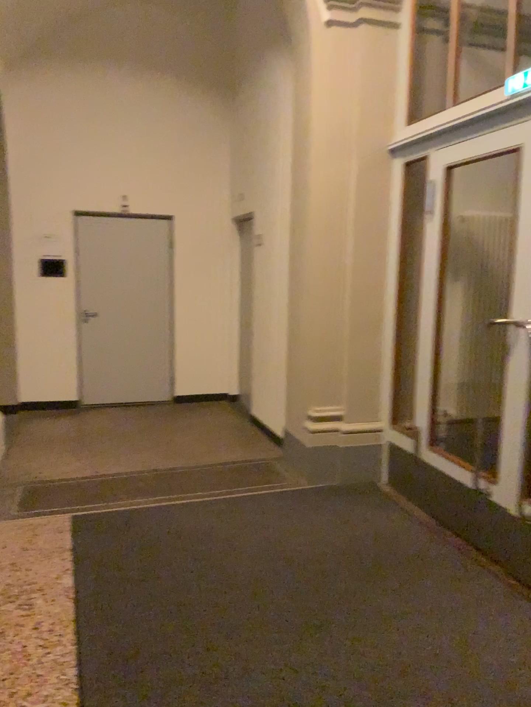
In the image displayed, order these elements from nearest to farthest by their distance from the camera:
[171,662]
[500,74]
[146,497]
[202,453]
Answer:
[171,662] → [146,497] → [500,74] → [202,453]

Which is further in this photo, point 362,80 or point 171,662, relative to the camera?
point 362,80

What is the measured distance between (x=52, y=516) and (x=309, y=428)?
1.71 m

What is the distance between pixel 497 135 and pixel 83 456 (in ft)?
11.9

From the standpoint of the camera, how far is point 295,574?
2.84m

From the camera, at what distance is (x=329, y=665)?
2.16 metres

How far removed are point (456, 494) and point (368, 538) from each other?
1.85ft

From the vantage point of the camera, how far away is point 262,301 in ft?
16.2

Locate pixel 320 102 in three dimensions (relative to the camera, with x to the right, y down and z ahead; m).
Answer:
(0.36, -1.57, 3.80)

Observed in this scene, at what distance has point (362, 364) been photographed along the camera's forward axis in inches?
162

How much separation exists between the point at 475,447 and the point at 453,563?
3.83 feet

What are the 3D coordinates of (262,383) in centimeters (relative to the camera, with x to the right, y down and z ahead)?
(-1, 32, 499)

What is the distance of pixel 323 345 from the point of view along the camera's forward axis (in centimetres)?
404

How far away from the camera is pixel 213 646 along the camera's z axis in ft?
7.45

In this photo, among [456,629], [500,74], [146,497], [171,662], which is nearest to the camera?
[171,662]

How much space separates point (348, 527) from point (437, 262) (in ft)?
5.88

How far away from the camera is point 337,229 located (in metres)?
3.88

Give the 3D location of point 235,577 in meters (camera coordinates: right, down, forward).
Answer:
(-0.14, 1.10, 2.81)

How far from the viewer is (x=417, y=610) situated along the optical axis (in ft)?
8.40

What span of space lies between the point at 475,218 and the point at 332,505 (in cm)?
229

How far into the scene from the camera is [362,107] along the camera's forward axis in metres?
3.88

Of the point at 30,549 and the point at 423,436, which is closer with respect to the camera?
the point at 30,549

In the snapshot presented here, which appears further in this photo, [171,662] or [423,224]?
[423,224]
